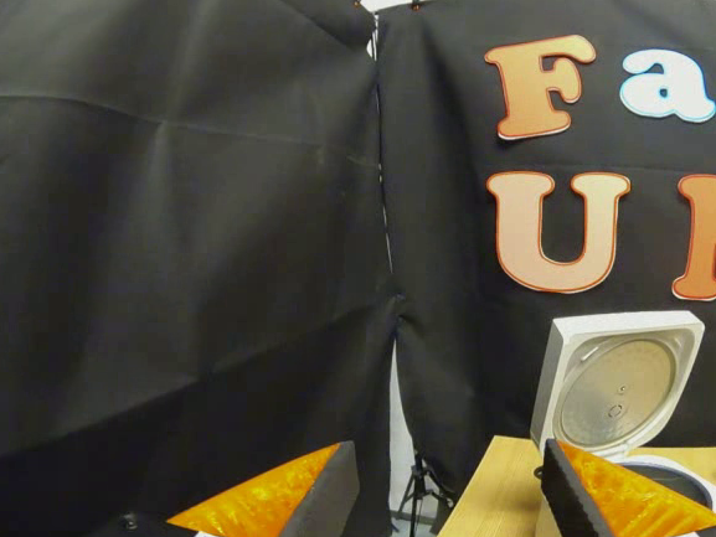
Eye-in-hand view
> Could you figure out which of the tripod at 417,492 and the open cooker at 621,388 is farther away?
tripod
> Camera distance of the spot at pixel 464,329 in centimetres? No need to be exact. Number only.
102
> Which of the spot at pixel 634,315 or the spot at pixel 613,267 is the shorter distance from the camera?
spot at pixel 634,315
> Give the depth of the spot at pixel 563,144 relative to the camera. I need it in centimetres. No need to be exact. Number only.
78
